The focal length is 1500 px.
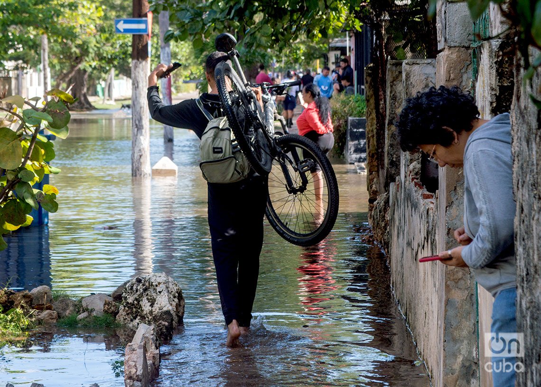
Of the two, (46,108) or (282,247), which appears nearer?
(46,108)

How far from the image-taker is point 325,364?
29.6 feet

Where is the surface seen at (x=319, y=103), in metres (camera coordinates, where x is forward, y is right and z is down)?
(19.67, 0.64, -1.19)

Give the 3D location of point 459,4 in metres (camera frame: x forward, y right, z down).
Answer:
(7.68, 0.97, -0.97)

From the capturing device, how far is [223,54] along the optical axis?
10.3 metres

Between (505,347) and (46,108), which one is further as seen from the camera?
(46,108)

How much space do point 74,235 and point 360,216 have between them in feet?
13.1

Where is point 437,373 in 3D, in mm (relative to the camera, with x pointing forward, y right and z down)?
(7816, 874, 942)

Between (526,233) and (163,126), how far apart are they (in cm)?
5159

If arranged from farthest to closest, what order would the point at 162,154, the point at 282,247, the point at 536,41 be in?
the point at 162,154
the point at 282,247
the point at 536,41

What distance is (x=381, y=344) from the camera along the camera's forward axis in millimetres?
9769

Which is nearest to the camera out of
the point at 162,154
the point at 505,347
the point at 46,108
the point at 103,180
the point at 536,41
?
the point at 536,41

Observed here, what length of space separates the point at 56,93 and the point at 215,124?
104 centimetres

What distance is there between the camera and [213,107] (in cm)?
1012

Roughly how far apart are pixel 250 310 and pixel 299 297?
5.96ft

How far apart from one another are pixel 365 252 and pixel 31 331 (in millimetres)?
5515

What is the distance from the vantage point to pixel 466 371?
7530mm

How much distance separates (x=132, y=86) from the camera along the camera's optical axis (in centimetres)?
2791

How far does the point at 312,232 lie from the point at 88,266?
12.2ft

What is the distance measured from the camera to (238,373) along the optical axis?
8769mm

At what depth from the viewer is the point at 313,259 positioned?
14.6 meters

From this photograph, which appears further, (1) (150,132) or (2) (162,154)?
(1) (150,132)

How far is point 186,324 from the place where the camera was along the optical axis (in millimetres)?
10735
